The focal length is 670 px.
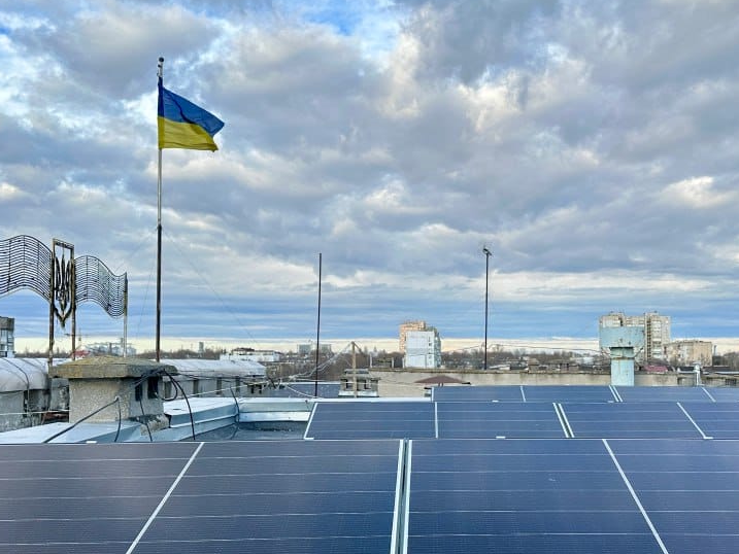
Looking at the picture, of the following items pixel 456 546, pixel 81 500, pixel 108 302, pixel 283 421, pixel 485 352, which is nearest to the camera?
pixel 456 546

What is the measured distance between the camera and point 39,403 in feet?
106

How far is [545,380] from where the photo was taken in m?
39.0

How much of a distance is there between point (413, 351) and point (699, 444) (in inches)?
1723

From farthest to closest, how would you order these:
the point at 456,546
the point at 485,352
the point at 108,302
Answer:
1. the point at 485,352
2. the point at 108,302
3. the point at 456,546

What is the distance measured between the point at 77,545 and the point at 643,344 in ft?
101

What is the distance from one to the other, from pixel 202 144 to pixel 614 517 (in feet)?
46.9

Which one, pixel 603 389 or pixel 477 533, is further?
pixel 603 389

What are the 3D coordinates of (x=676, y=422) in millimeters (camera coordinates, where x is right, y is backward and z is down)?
(6819, -13840, 3242)

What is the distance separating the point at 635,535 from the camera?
18.4 ft

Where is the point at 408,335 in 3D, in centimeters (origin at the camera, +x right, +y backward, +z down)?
(318, -5134, 465)

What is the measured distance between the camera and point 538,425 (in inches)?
537

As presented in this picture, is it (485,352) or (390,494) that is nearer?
(390,494)

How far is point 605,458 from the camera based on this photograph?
7.14m

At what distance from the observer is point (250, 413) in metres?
16.0

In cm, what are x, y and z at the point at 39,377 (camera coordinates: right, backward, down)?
(-1505, -3278, 484)

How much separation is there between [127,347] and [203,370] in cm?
2052

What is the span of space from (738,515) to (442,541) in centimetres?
292

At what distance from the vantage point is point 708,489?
6365 mm

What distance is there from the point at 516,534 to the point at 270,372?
206 feet

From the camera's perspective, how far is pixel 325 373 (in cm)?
7840

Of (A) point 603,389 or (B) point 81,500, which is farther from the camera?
(A) point 603,389

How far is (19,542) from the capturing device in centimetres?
612
